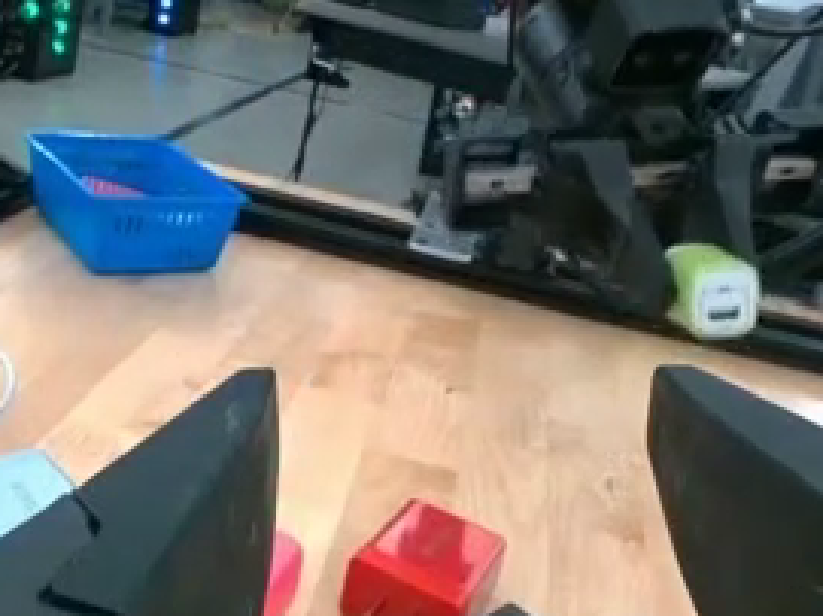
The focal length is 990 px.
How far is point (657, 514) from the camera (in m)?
0.49
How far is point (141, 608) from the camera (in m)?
0.06
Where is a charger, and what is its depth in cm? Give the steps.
Pixel: (712, 298)
Opposite edges: (713, 247), (713, 338)
Span in the image = 338 - 247 = 91 px
Actual span: about 3.6 cm
Depth = focal length * actual span / span in the image = 990 * 3.6 / 91 = 39.2 cm
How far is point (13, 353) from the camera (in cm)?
52.2
